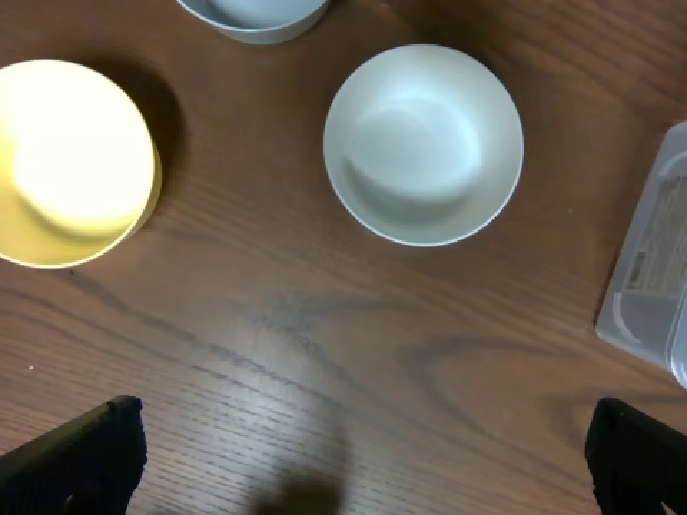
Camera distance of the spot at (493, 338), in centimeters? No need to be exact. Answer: around 32 cm
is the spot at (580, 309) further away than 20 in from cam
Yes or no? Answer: no
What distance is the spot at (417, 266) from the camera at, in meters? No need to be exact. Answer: around 0.32 m
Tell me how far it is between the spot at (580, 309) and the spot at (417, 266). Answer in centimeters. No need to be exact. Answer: around 12 cm
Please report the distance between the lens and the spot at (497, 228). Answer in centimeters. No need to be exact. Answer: around 32 cm
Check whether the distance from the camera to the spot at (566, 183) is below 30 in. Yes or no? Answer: yes
